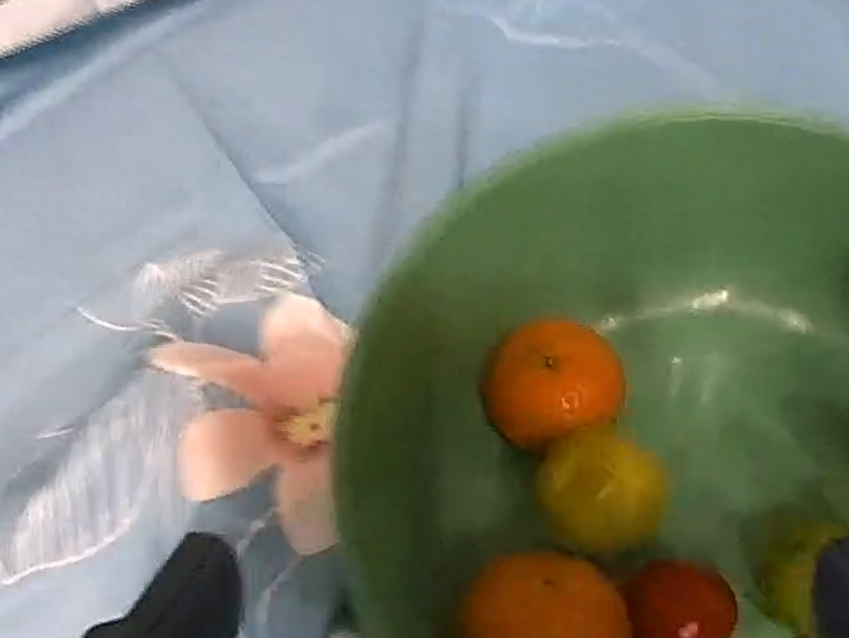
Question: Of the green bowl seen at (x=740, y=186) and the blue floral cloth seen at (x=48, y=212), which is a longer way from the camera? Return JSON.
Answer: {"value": "blue floral cloth"}

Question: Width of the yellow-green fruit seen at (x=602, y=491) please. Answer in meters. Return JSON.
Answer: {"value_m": 0.036}

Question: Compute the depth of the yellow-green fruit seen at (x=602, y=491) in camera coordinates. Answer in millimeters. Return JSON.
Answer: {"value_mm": 214}

